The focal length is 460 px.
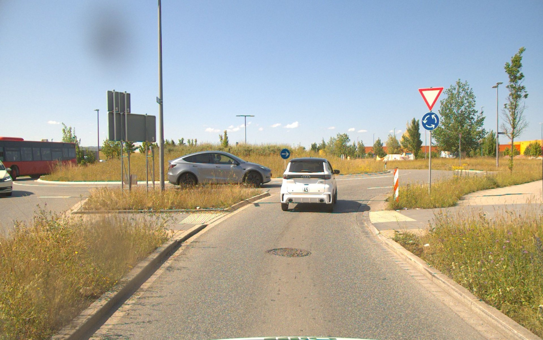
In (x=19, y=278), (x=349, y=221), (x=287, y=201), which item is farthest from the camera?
(x=287, y=201)

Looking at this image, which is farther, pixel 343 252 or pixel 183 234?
pixel 183 234

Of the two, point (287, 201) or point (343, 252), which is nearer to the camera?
point (343, 252)

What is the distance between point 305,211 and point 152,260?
6961 mm

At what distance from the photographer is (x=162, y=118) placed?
14.3 meters

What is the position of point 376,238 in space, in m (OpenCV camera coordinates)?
(1.96, 1.32, 8.89)

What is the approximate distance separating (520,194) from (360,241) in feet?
29.7

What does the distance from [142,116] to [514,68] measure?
61.2ft

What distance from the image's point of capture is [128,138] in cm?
1525

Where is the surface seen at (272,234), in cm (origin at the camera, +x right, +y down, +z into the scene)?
(-8, 132, 942)

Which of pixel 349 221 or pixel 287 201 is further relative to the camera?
pixel 287 201

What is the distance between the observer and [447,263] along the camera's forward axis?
6.28 metres

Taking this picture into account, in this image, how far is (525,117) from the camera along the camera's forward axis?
23.3 meters

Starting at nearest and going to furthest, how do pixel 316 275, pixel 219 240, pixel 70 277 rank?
1. pixel 70 277
2. pixel 316 275
3. pixel 219 240

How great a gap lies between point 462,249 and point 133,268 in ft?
13.9

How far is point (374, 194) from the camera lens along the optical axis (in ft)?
56.5

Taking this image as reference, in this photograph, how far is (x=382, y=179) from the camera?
951 inches

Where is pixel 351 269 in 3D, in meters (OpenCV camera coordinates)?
(1.07, 1.38, 6.51)

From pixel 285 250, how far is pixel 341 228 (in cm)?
267

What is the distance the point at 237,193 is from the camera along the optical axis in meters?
15.4

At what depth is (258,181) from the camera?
801 inches

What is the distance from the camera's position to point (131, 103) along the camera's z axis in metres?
15.4

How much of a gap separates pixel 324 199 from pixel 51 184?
64.6 feet
